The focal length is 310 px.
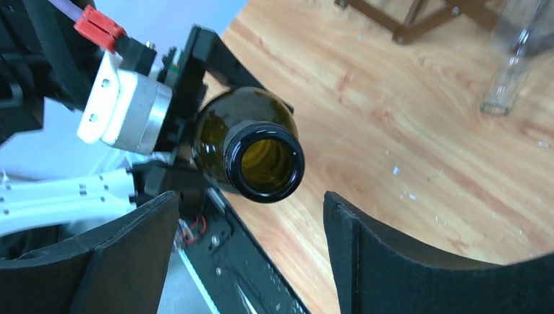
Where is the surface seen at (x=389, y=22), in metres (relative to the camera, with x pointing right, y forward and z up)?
(0.163, 0.459, 0.196)

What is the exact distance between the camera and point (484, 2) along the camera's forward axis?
0.341m

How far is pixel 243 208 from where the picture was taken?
0.532 meters

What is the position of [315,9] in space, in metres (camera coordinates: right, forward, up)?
(0.071, 0.581, 0.273)

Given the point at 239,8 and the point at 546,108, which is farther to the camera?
the point at 239,8

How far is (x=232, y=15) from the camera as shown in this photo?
28.43 inches

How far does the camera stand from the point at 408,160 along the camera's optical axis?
1.417ft

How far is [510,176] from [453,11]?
20.6cm

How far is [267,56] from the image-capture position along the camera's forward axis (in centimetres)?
60.4

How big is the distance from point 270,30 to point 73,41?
47.2 centimetres

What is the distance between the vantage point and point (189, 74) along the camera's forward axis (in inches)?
8.72

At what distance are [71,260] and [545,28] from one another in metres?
0.439

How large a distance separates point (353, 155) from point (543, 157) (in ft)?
0.712

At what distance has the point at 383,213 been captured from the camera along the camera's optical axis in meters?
0.427

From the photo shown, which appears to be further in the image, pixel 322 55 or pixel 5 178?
pixel 5 178

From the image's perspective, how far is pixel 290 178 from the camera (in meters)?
0.123

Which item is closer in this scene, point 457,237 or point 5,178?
point 457,237

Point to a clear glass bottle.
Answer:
(512, 68)
